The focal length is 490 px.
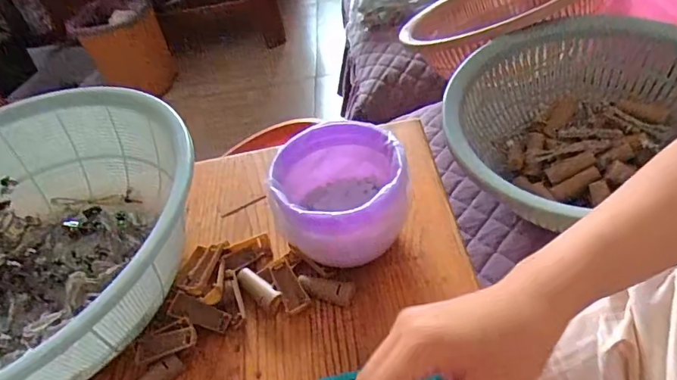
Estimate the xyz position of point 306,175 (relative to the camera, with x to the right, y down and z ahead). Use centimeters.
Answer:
(-2.9, -1.3, 44.9)

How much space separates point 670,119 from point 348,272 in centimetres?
38.8

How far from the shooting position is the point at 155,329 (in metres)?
0.397

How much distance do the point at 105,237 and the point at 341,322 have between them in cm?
24.4

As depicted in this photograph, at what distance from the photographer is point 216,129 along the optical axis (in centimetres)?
173.6

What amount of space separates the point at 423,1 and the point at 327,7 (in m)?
1.127

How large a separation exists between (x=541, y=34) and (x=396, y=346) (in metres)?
0.458

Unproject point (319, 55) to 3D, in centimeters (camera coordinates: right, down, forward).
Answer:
(-7.0, -48.8, 178.8)

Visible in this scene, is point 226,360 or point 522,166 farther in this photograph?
point 522,166

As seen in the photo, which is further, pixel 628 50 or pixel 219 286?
pixel 628 50

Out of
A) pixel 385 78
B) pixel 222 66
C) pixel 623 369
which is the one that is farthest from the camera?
pixel 222 66

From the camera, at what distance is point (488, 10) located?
2.580 ft

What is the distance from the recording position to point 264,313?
1.325ft

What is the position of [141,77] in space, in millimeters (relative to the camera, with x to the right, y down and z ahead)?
(-634, -363, 1589)

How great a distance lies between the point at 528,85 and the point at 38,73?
5.755 feet

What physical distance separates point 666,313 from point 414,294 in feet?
0.569

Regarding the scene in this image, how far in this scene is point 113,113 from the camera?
1.592 feet

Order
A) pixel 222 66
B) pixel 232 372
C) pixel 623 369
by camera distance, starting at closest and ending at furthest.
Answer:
pixel 623 369 → pixel 232 372 → pixel 222 66

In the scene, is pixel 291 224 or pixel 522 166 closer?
pixel 291 224

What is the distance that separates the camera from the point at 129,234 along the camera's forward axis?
470 mm

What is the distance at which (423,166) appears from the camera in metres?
0.492

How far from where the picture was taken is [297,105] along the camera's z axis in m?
1.734

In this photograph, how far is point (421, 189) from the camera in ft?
1.557
